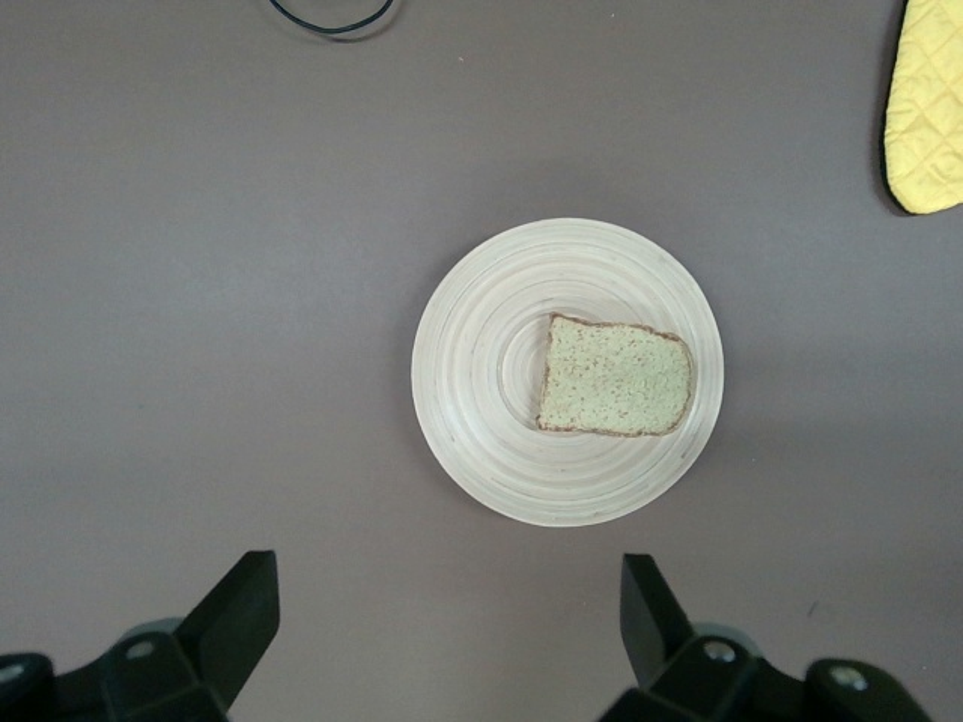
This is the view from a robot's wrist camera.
**Question:** Say the depth of the plate.
**Answer:** From where the picture was taken, the plate is about 57.8 cm away.

**Question:** How far would I have to move to get from the plate at <574, 266> to the bread at <620, 379> in a straight line?
**Answer:** In the real scene, the plate at <574, 266> and the bread at <620, 379> are separated by 12.1 cm, point to point.

**Question:** So how far away from us is the bread in this picture?
**Answer:** Seen from the camera, the bread lies at a depth of 57.6 cm.

